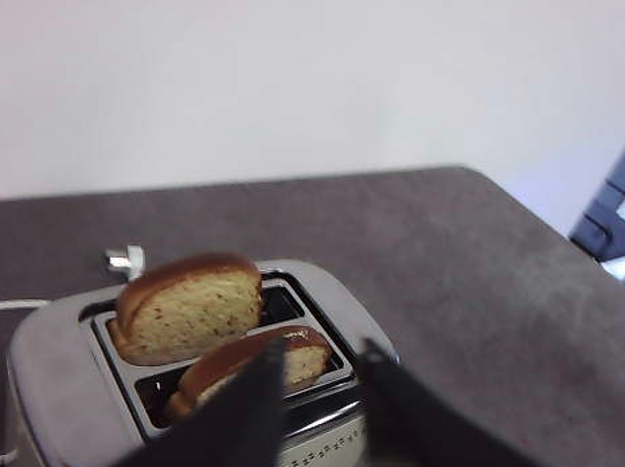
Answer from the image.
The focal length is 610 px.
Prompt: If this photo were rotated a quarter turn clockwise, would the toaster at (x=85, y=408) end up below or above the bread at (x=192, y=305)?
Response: Above.

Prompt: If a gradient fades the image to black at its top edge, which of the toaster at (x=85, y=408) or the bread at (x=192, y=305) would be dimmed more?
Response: The bread.

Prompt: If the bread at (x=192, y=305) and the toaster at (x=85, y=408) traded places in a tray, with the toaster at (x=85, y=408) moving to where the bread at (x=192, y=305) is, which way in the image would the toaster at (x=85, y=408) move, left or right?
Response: Right.

